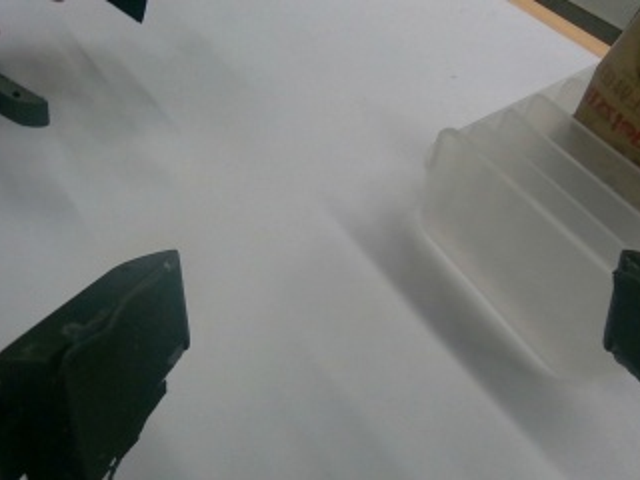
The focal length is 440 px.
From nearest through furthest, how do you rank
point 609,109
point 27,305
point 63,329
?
1. point 63,329
2. point 609,109
3. point 27,305

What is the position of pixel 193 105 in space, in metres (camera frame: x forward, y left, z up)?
(0.317, 0.089, 0.096)

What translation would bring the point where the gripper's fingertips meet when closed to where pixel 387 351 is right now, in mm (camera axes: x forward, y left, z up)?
(109, -16, -50)

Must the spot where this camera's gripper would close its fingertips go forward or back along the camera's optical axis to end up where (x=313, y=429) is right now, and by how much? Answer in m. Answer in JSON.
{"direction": "forward", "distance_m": 0.090}

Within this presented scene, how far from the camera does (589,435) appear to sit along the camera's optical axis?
0.647 ft

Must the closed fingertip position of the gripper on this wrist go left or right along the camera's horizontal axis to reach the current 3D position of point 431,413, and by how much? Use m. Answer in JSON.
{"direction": "right", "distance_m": 0.035}

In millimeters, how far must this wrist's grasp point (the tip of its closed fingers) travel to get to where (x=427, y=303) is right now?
133

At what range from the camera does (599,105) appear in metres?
0.199

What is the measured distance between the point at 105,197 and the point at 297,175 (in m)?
0.116

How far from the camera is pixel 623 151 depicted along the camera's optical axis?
20.0cm

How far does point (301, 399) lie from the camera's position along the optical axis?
0.209m

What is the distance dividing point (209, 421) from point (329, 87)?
24.3cm

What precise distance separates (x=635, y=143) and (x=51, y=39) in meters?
0.404

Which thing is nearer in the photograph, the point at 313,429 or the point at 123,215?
the point at 313,429

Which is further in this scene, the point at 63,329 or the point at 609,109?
the point at 609,109

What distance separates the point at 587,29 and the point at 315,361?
1.732 meters

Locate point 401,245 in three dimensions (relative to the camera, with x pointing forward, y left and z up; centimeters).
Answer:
(25.4, -4.8, -0.3)

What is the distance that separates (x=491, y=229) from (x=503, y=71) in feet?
0.598

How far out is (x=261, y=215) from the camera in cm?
26.6

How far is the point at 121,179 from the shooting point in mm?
280

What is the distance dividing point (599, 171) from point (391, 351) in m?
0.141

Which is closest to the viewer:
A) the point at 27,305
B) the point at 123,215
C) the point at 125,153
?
the point at 27,305

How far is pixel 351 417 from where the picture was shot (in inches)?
8.03

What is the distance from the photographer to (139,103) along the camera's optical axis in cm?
31.7

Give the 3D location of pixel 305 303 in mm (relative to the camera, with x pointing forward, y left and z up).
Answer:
(235, 7, -34)

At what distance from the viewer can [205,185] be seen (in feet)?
0.912

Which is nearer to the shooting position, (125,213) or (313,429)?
(313,429)
